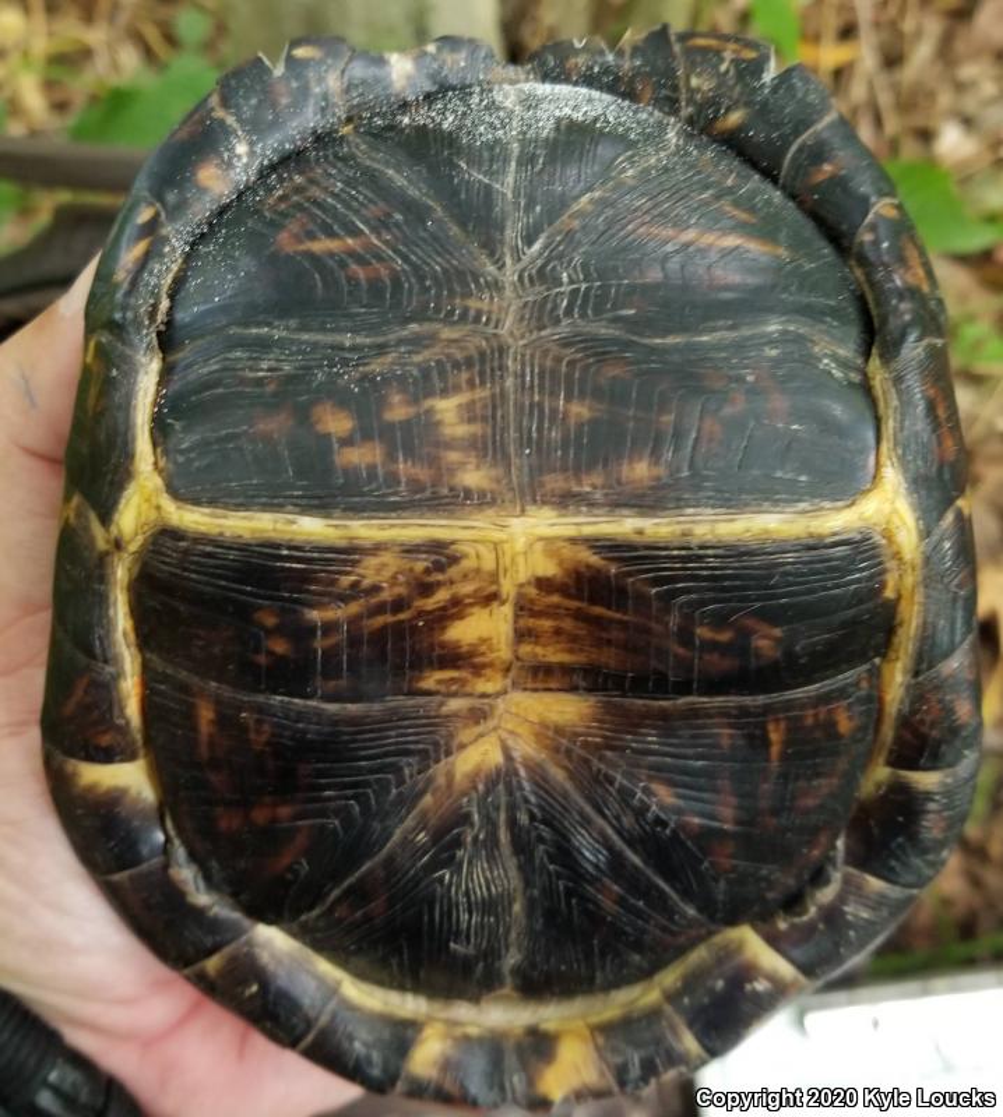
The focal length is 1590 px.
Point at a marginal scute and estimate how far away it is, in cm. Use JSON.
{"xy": [104, 420], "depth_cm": 20.8}
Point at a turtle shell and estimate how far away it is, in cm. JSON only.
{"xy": [513, 556], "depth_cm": 19.6}
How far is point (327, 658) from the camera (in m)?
0.200
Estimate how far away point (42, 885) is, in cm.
25.5
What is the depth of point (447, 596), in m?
0.197
